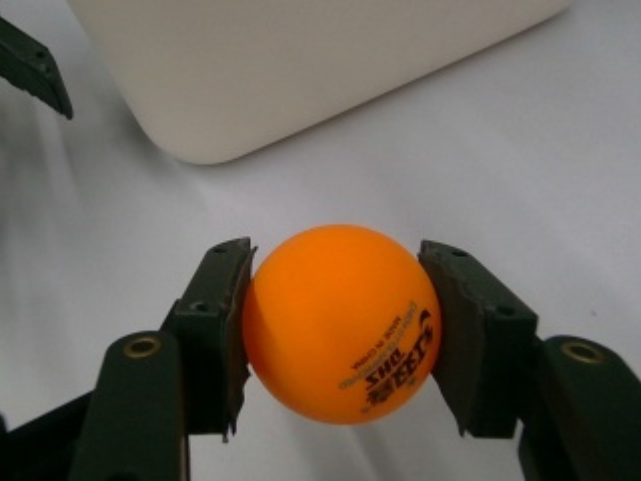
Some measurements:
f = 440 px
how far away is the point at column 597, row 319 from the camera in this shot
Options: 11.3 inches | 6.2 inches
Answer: 6.2 inches
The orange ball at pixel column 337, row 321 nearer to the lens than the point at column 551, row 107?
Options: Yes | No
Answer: Yes
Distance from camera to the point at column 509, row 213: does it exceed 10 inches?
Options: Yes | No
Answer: No
